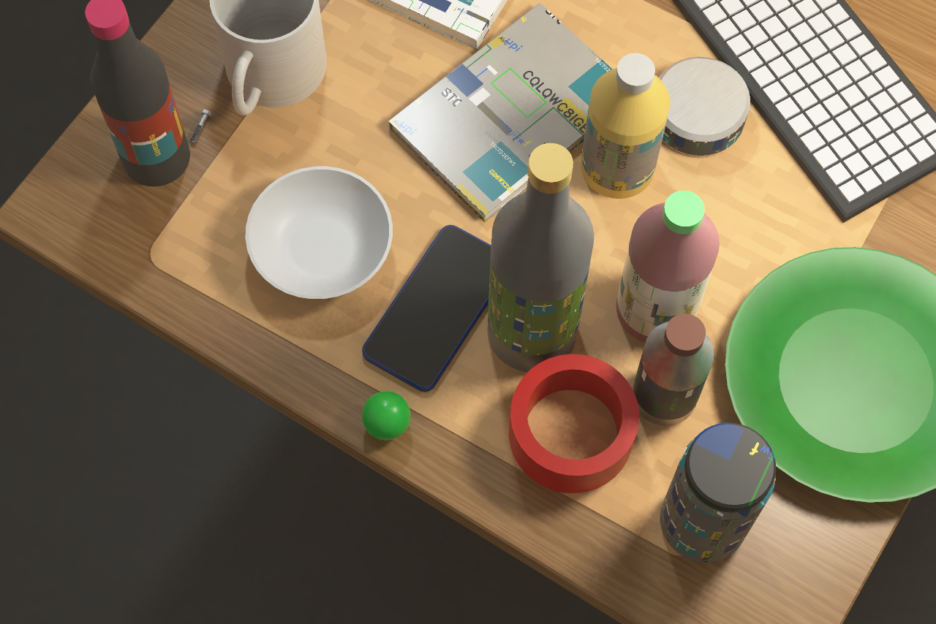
What's the distance from my viewpoint to the mug @ 273,60?
[A] 1.41 meters [B] 0.66 meters [C] 3.02 meters
A

Would you say the bowl @ 319,232 sits under 3 meters away from the camera?
[A] No [B] Yes
B

Tell me if the bottle @ 673,370 is beyond 0.8 meters from the camera.
[A] No [B] Yes
B

